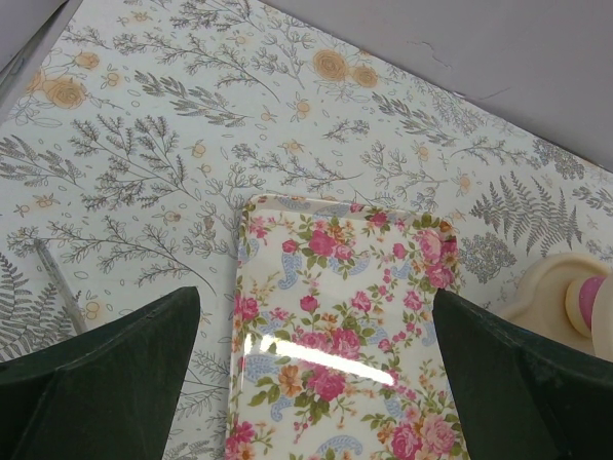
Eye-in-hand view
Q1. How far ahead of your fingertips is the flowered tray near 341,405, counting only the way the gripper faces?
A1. Roughly 1.4 inches.

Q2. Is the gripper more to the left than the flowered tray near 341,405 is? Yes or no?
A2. Yes.

